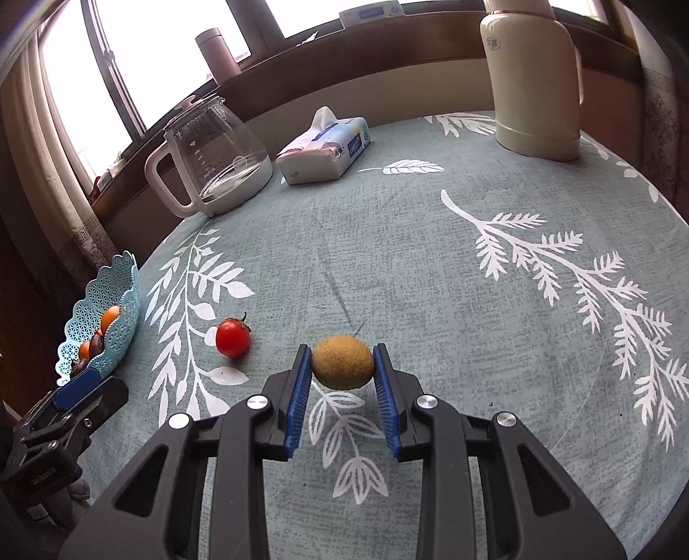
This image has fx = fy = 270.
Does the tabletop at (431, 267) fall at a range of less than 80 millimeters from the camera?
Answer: Nope.
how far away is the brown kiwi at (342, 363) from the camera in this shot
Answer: The depth is 11 centimeters.
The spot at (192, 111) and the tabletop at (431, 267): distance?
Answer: Looks like 40 centimeters.
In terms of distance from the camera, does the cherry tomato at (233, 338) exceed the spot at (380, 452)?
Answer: Yep.
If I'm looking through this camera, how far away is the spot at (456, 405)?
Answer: It's roughly 11 centimeters from the lens.
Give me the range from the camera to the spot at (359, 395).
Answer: 13 centimeters, roughly.
